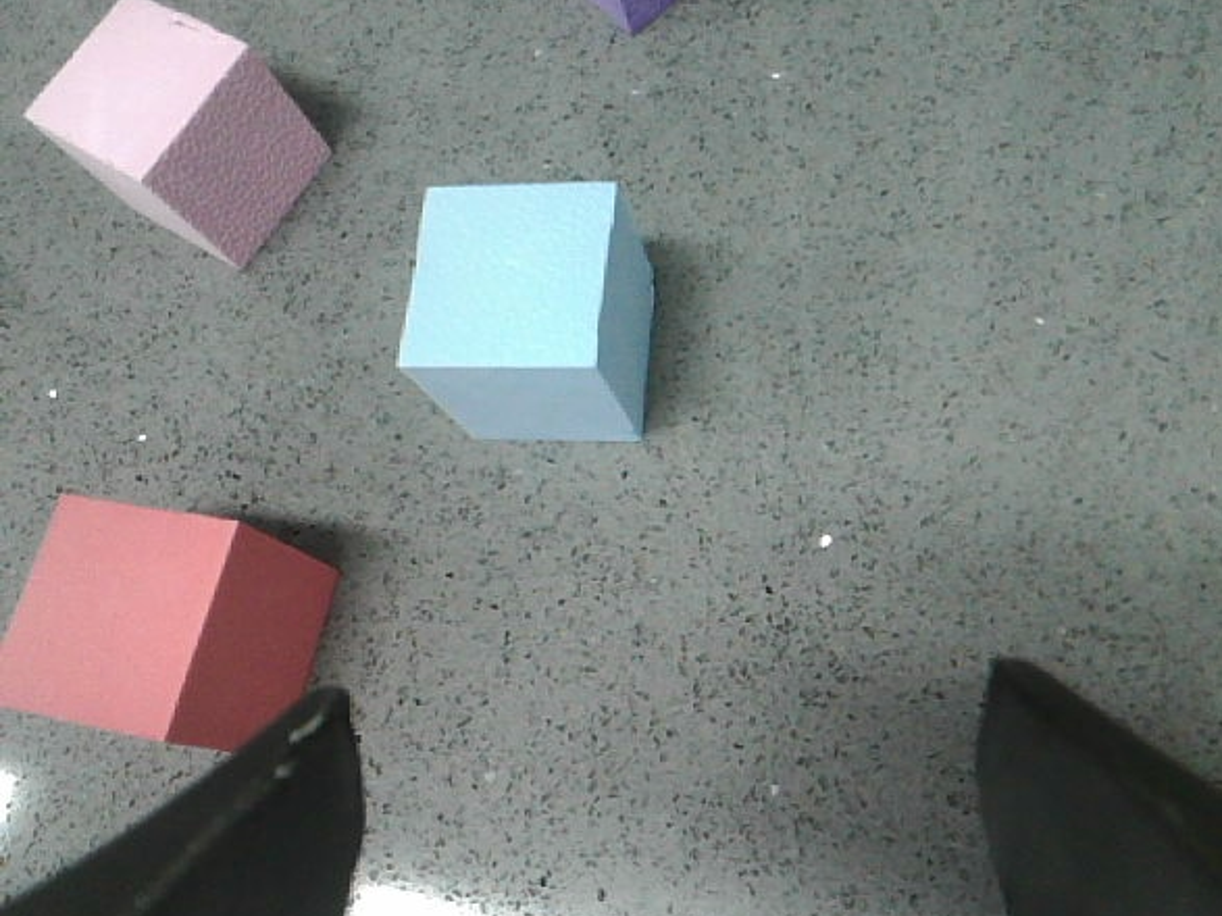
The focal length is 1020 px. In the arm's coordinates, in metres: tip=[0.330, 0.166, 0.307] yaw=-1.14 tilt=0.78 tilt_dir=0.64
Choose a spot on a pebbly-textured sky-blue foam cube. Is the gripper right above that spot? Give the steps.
Pebbly-textured sky-blue foam cube: at (529, 309)
Going straight down, the gripper lands at: (825, 841)
Gap right in the picture: about -0.065 m
Gap up in the picture: about 0.140 m
Picture right, in the arm's axes = (cos(yaw), sin(yaw)) = (cos(-1.14), sin(-1.14)) = (0.418, -0.909)
Picture up, in the arm's axes = (-sin(yaw), cos(yaw)) = (0.909, 0.418)
Move = gap right * picture right + gap up * picture up = -0.065 * (0.418, -0.909) + 0.140 * (0.909, 0.418) = (0.100, 0.118) m
Target = tip + move = (0.330, 0.166) + (0.100, 0.118) = (0.430, 0.284) m
Length of the move = sqrt(0.100^2 + 0.118^2) = 0.155 m
Lined up (within 0.02 m)? 0.155 >= 0.02, so no
